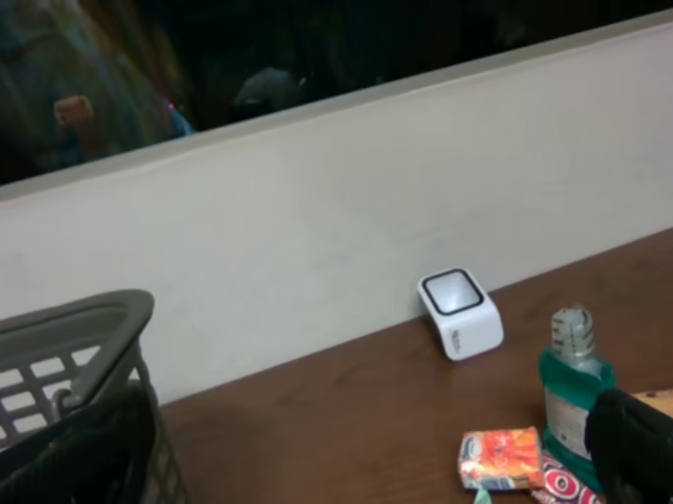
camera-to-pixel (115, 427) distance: 90 mm
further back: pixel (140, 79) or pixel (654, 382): pixel (140, 79)
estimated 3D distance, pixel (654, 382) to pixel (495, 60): 504 mm
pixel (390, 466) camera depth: 493 mm
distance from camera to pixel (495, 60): 692 mm
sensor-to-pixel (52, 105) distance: 643 mm
